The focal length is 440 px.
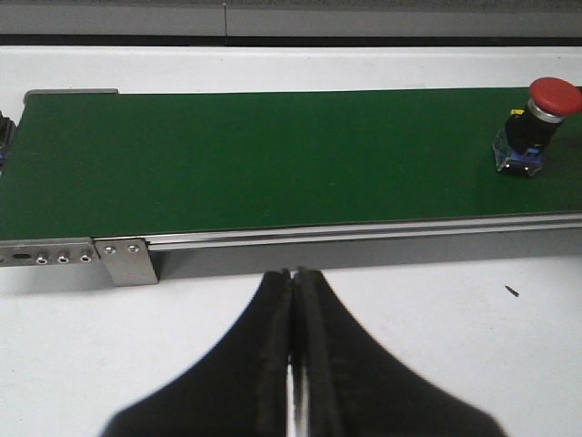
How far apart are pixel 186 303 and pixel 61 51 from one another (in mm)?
363

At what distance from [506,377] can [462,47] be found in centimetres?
42.4

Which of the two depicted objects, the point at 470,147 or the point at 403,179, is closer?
the point at 403,179

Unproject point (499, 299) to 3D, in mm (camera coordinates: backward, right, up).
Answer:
(-378, 175, -85)

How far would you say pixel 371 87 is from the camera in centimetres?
53.3

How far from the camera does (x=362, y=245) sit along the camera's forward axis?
40.2 centimetres

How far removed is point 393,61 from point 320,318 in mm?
530

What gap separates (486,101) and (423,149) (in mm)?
97

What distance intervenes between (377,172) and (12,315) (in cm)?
30.4

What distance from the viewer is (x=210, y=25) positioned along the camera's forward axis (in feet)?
1.790

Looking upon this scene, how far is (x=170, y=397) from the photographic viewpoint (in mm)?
63

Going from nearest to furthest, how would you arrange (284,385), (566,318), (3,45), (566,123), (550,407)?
(284,385) < (550,407) < (566,318) < (566,123) < (3,45)

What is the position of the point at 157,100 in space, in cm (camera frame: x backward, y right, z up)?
(-39.6, -11.8, 8.6)

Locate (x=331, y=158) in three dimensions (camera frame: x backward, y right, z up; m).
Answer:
(-0.368, 0.033, 0.033)

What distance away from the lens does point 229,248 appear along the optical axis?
0.390 metres

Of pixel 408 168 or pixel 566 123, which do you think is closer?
pixel 408 168

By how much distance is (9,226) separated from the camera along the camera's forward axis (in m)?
0.309

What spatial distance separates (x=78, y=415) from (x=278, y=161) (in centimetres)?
23.0

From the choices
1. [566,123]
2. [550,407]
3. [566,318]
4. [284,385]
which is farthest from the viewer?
[566,123]

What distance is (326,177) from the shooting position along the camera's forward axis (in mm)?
355

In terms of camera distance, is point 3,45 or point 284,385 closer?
point 284,385

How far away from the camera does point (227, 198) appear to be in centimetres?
33.7

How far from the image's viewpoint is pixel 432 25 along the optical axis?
1.881ft
